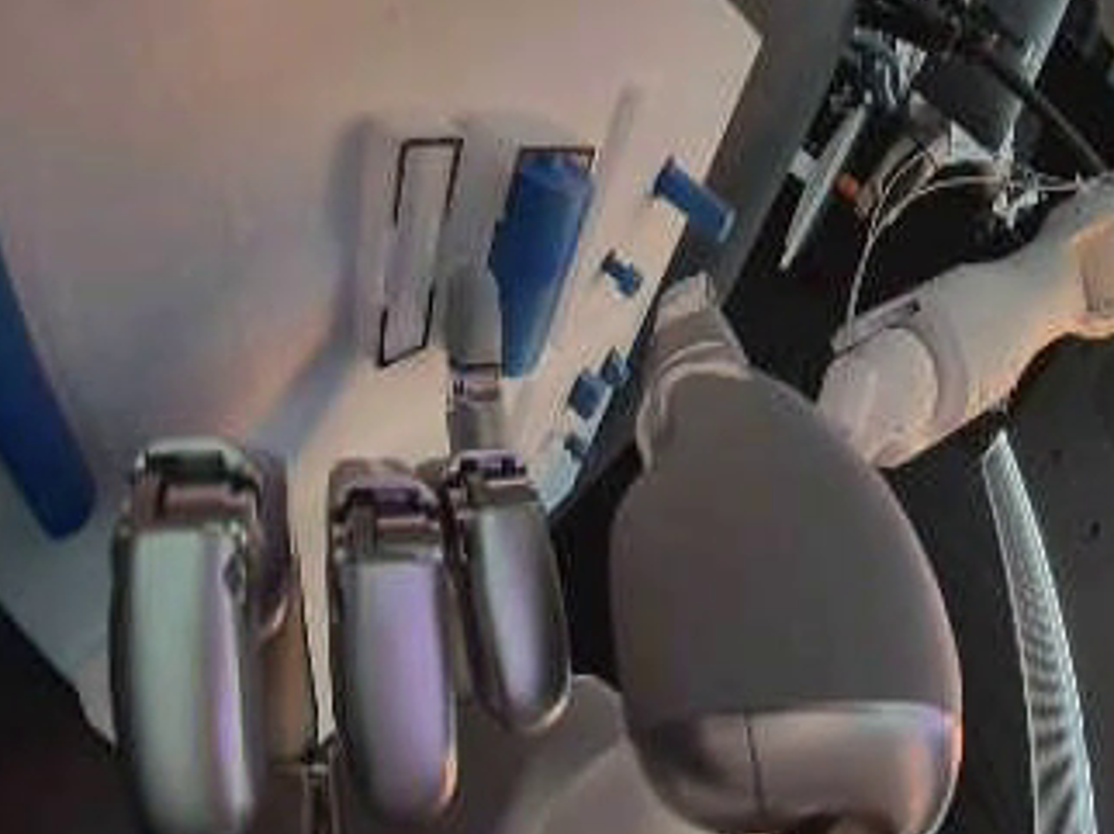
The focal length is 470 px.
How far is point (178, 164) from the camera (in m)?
0.066
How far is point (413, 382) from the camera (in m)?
0.164
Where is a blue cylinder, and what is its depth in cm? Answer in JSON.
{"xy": [534, 243], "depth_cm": 13.4}
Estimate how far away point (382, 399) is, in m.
0.155
